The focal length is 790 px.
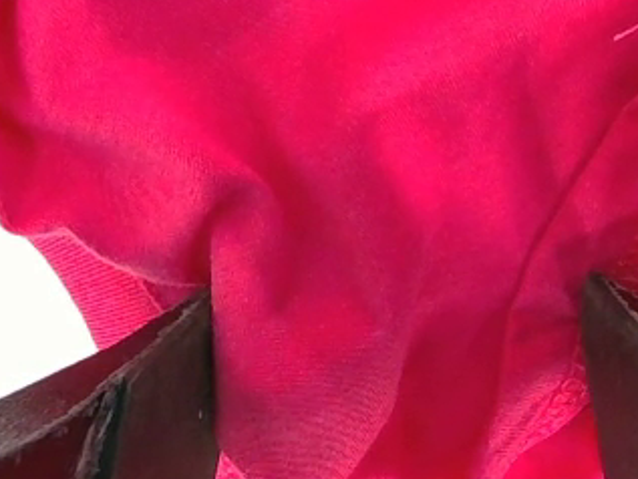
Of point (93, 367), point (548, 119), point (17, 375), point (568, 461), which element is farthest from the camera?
point (17, 375)

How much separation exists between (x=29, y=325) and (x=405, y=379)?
8.0 cm

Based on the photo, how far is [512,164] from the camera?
0.130m

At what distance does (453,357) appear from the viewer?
5.54 inches

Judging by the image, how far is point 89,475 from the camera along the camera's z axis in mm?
87

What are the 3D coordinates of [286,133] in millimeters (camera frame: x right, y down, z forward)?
(-5, -17, 127)

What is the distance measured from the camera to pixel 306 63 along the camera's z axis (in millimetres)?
125

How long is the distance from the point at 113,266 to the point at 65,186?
18mm

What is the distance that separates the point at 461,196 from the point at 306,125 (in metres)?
0.029

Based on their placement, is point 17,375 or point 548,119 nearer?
point 548,119

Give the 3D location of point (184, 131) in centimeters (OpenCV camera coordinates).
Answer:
(-2.0, -1.7, 12.3)

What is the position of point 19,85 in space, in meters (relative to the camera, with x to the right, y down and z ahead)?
(-0.045, -0.024, 0.124)

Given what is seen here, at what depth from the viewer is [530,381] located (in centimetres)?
13.8

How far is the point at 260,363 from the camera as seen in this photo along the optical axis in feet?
0.434

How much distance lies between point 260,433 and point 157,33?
0.067m

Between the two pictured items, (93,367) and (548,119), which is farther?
(548,119)

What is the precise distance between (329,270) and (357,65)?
3.4cm

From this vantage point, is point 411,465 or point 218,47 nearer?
point 218,47

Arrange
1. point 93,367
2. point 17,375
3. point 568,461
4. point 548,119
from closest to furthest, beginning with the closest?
point 93,367 → point 548,119 → point 568,461 → point 17,375

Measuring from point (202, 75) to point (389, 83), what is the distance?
29 millimetres

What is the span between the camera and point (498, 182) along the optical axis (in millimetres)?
131

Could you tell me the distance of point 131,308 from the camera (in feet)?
0.474

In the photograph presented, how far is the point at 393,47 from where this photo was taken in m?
0.123
